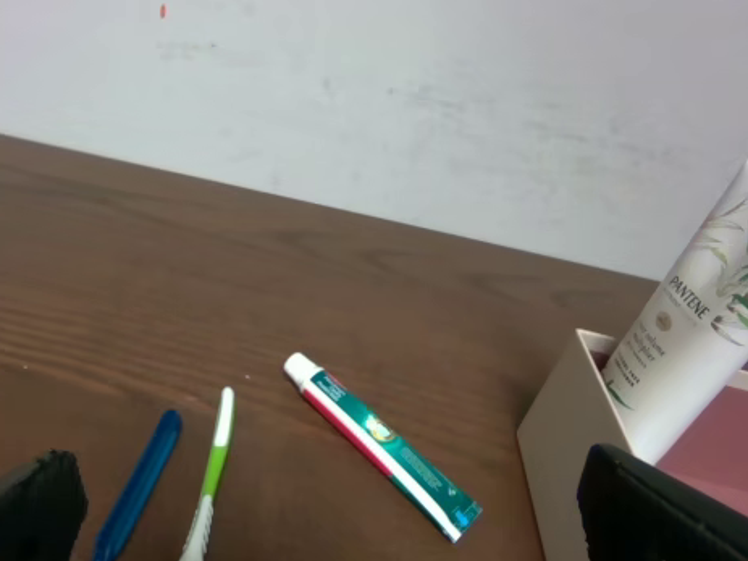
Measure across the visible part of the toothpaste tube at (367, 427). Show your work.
True span ~ 14.4 cm
Edges: (292, 354), (467, 525)
Apparent span = sqrt((467 - 292)**2 + (525 - 354)**2) = 245 px
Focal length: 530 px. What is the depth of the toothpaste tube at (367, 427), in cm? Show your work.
Depth = focal length * true span / apparent span = 530 * 14.4 / 245 = 31.2 cm
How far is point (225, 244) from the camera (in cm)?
49.2
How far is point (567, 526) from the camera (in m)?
0.084
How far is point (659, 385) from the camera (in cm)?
25.9
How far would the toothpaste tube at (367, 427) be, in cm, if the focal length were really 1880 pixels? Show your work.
Depth = focal length * true span / apparent span = 1880 * 14.4 / 245 = 110.5 cm
